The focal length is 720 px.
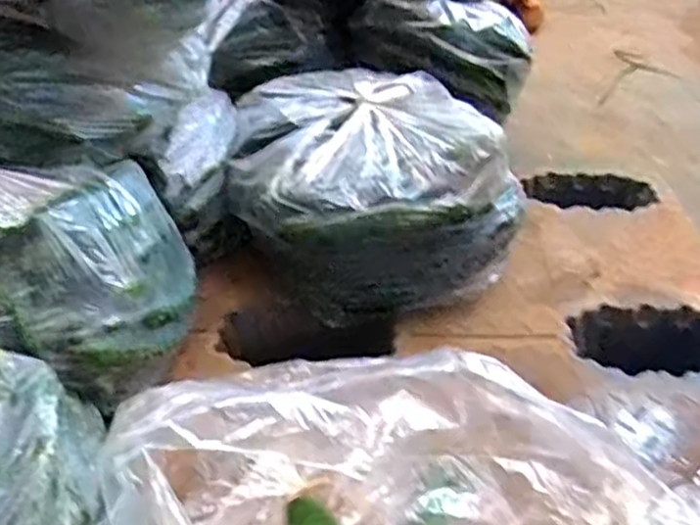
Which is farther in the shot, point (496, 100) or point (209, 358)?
point (496, 100)

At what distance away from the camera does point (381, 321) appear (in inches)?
38.43

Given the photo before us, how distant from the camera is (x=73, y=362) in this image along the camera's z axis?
71.2 cm

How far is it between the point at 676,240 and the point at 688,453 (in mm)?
445

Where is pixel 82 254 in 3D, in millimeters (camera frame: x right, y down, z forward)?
(-268, -8, 724)

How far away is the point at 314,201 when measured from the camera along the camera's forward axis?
93.5cm

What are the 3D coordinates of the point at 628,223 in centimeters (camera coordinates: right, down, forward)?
(46.8, -6.5, 121.6)

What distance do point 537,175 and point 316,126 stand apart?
49.4 centimetres

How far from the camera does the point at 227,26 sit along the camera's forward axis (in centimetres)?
135.9

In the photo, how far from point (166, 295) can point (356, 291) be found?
0.858ft

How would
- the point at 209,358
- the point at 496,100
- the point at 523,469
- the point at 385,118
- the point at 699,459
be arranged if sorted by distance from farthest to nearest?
the point at 496,100
the point at 385,118
the point at 209,358
the point at 699,459
the point at 523,469

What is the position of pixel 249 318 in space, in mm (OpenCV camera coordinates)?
(-147, 82, 1051)

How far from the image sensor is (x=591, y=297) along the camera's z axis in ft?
3.452

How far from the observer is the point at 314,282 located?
980 mm

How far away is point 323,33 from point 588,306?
0.687 meters

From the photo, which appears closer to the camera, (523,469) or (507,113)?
(523,469)

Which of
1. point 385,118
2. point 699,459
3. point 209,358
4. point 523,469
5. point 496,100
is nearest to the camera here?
point 523,469

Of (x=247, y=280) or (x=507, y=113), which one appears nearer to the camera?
(x=247, y=280)

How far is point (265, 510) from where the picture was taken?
730 millimetres

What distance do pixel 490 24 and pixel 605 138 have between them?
67.1cm

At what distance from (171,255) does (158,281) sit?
7.0 centimetres

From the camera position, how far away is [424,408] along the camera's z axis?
0.684 metres

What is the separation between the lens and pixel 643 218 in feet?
4.010
